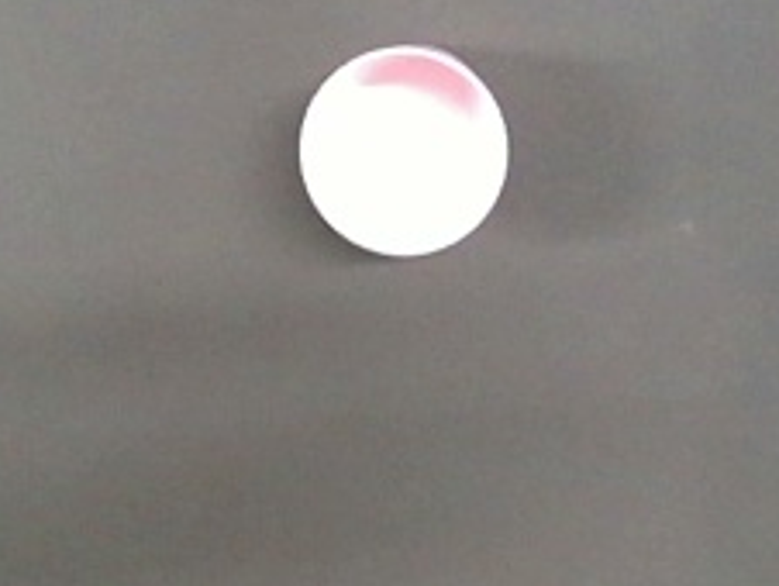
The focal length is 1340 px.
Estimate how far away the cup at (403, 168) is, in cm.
54.9
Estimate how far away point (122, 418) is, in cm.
62.4
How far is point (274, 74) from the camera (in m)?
0.565
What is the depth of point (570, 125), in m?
0.564
